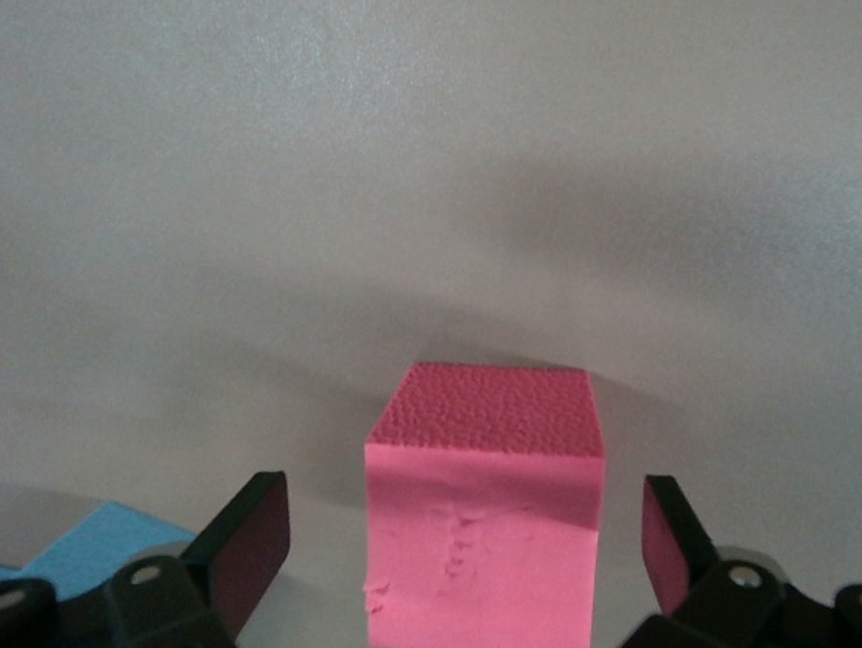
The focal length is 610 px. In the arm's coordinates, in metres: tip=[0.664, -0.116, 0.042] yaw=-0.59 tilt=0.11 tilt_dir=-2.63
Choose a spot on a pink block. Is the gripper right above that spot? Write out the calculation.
Pink block: pixel (486, 457)
Going straight down, the gripper lands at: (465, 509)
Gap right in the picture ≈ 0.008 m
Gap up in the picture ≈ 0.022 m
Picture right, in the arm's axes = (cos(yaw), sin(yaw)) = (cos(-0.59), sin(-0.59)) = (0.831, -0.556)
Picture up, in the arm's axes = (-sin(yaw), cos(yaw)) = (0.556, 0.831)
Move = gap right × picture right + gap up × picture up = 0.008 × (0.831, -0.556) + 0.022 × (0.556, 0.831) = (0.019, 0.014) m
Goal = tip + move = (0.664, -0.116) + (0.019, 0.014) = (0.683, -0.102) m
Distance to move = √(0.019² + 0.014²) = 0.024 m
Lined up (within 0.02 m)? 0.024 ≥ 0.02, so no
